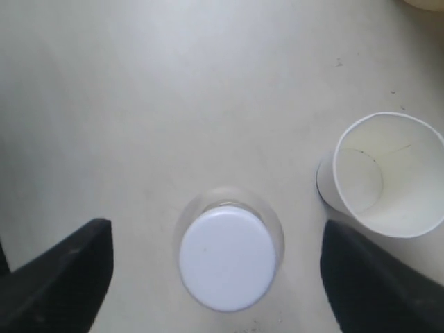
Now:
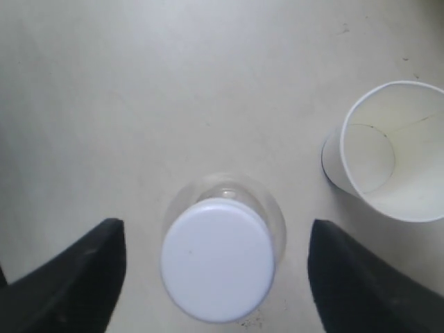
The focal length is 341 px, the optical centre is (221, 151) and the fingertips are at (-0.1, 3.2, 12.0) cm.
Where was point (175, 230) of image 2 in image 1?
[192, 232]
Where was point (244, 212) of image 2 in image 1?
[250, 217]
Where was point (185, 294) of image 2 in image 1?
[199, 286]
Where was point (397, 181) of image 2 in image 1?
[386, 203]
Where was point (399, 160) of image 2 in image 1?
[386, 183]
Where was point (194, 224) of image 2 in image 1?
[207, 226]
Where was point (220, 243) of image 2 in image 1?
[229, 243]
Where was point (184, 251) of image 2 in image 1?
[199, 249]
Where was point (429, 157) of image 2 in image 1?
[413, 181]
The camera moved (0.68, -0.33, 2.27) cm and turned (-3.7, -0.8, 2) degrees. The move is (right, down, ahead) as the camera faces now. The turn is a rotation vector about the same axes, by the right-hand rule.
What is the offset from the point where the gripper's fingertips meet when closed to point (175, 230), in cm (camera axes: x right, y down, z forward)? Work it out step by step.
In image 1: (192, 232)
Lens distortion: small
Without the rotation = (192, 232) rotated by (3.7, 0.8, -2) degrees = (200, 210)
Disparity in x = 200 − 175 = 25 px
Pixels from centre = 200 − 221 = -21 px
Depth = (focal length × move right − pixels from centre × move ahead) / disparity = (341 × 0.68 − (-21) × 2.27) / 25 = (231.88 − (-47.67)) / 25 = 279.55 / 25 = 11.2 cm
Right of the camera = (x − centre x) × depth / focal length = (175 − 221) × 11.2 / 341 = -1.5 cm
Down from the camera = (y − centre y) × depth / focal length = (230 − 151) × 11.2 / 341 = 2.6 cm
Offset = (right, down, depth) − fingertips = (-1.5, 2.6, 11.2) − (-0.1, 3.2, 12.0) = (-1.4, -0.6, -0.8) cm
If I closed now, would that point be between the fingertips? yes
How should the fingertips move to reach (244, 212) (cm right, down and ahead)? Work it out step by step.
In image 1: (250, 217)
Lens distortion: small
Without the rotation = (250, 217) rotated by (3.7, 0.8, -2) degrees = (256, 193)
Disparity in y = 193 − 212 = -19 px
Pixels from centre = 193 − 151 = 42 px
Depth = (focal length × move down − pixels from centre × move ahead) / disparity = (341 × (-0.33) − 42 × 2.27) / (-19) = (-112.53 − 95.34) / (-19) = -207.87 / (-19) = 10.9 cm
Right of the camera = (x − centre x) × depth / focal length = (244 − 221) × 10.9 / 341 = 0.7 cm
Down from the camera = (y − centre y) × depth / focal length = (212 − 151) × 10.9 / 341 = 1.9 cm
Offset = (right, down, depth) − fingertips = (0.7, 1.9, 10.9) − (-0.1, 3.2, 12.0) = (0.8, -1.3, -1.1) cm
If I closed now, would that point be between the fingertips? maybe
